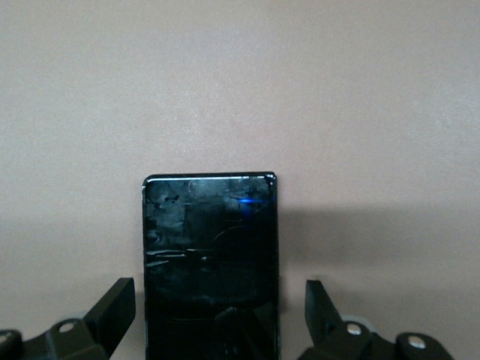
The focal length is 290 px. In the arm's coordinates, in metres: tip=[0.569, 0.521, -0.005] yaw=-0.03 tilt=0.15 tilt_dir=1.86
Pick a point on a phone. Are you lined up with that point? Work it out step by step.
Phone: pixel (211, 232)
Going straight down, the gripper lands at: (222, 286)
Error right in the picture ≈ -0.004 m
Error up in the picture ≈ 0.034 m
Picture right, in the arm's axes = (cos(yaw), sin(yaw)) = (cos(-0.03), sin(-0.03)) = (1.000, -0.030)
Picture up, in the arm's axes = (-sin(yaw), cos(yaw)) = (0.030, 1.000)
Move = error right · picture right + error up · picture up = -0.004 · (1.000, -0.030) + 0.034 · (0.030, 1.000) = (-0.003, 0.034) m
New position = tip + move = (0.569, 0.521) + (-0.003, 0.034) = (0.566, 0.555) m
Length of the move = √((-0.003)² + 0.034²) = 0.034 m
Lined up (within 0.02 m)? 0.034 ≥ 0.02, so no
